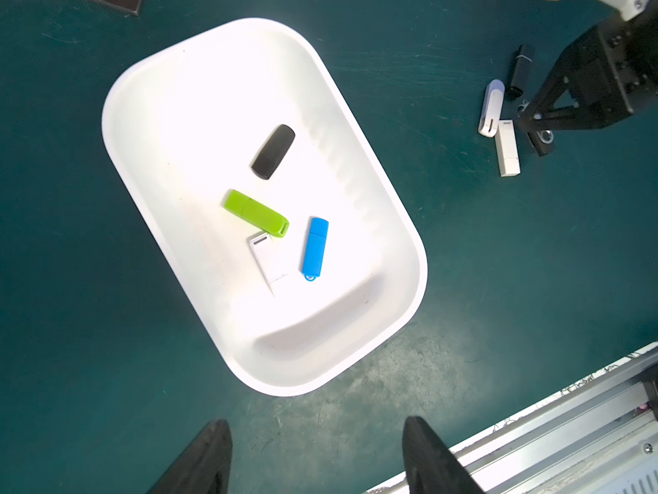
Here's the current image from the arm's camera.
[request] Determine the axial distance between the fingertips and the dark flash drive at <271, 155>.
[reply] about 200 millimetres
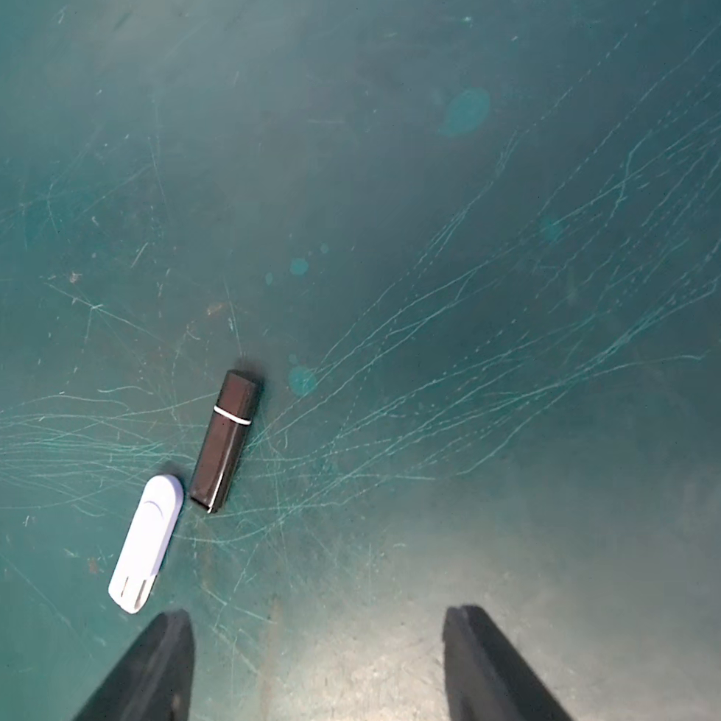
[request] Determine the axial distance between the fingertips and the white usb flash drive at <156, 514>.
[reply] about 112 millimetres
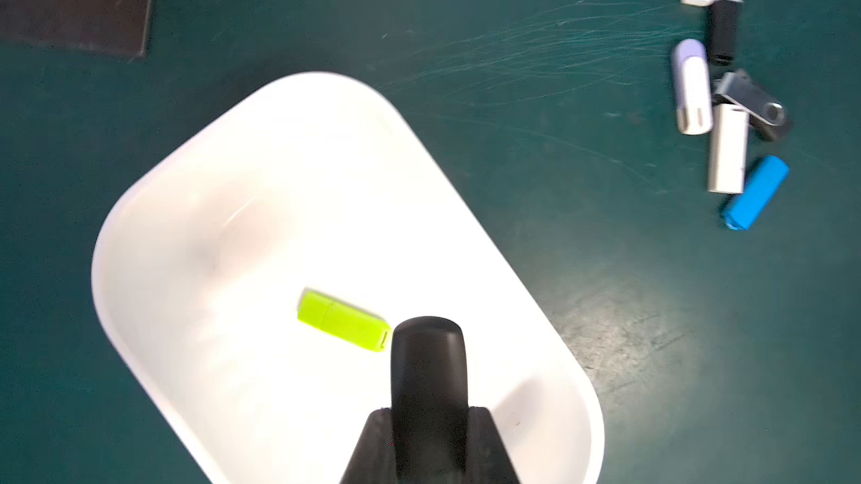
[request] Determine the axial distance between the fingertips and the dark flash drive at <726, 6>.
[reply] about 216 millimetres
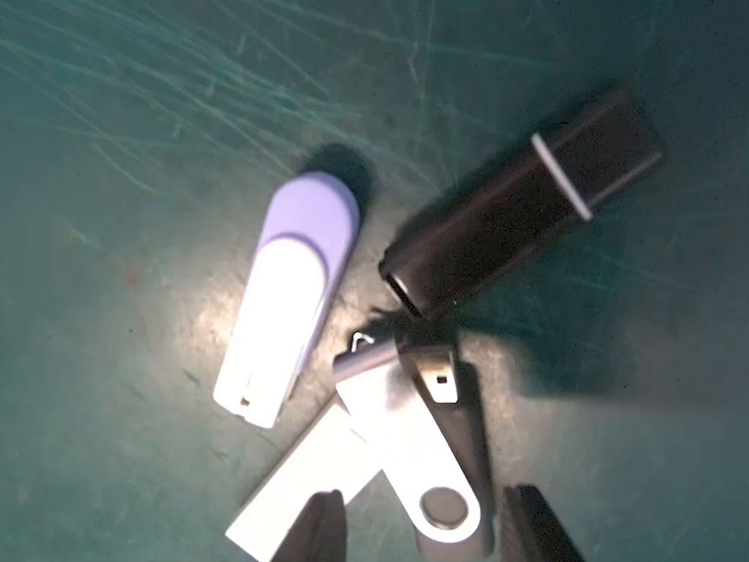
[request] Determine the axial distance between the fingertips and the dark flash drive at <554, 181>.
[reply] about 26 millimetres
